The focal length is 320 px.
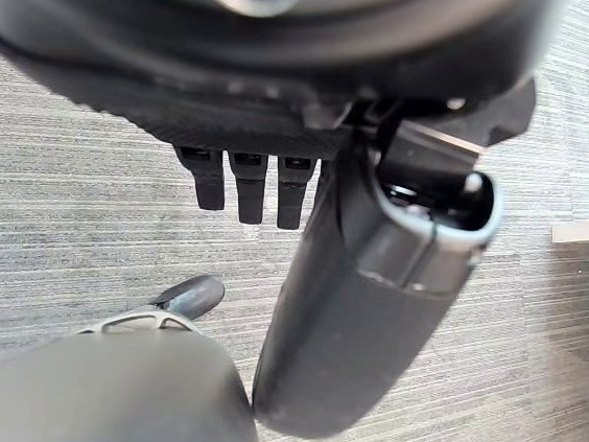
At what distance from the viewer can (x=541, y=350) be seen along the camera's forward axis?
2.751 feet

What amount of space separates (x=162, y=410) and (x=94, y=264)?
1.804ft

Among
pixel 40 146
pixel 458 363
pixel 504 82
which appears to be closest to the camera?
pixel 504 82

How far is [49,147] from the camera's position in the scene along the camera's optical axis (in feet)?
1.94

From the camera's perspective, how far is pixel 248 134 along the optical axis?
0.274 feet

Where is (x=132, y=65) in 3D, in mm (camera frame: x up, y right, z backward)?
(20, -21, -43)

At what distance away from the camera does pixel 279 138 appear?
0.08m

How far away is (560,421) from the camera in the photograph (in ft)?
2.71

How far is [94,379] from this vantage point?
0.15 metres

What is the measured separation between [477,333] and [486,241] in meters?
0.90

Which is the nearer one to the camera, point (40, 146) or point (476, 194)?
point (476, 194)

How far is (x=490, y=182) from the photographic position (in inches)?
2.36

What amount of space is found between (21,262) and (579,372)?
4.472 ft

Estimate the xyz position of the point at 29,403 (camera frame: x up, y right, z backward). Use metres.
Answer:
(-0.081, -0.116, -0.140)

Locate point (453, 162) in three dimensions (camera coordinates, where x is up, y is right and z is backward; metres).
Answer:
(0.011, 0.030, -0.059)

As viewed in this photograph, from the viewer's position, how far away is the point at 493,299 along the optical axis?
2.676 ft

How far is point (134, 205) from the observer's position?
61.6cm

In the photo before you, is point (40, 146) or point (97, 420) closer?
point (97, 420)

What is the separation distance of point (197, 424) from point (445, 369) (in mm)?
796

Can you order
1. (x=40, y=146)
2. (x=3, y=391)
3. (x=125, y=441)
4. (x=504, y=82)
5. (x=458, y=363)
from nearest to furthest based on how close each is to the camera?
1. (x=504, y=82)
2. (x=125, y=441)
3. (x=3, y=391)
4. (x=40, y=146)
5. (x=458, y=363)

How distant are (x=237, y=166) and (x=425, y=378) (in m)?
0.79

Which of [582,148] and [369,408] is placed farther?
[582,148]

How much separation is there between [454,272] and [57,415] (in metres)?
0.16
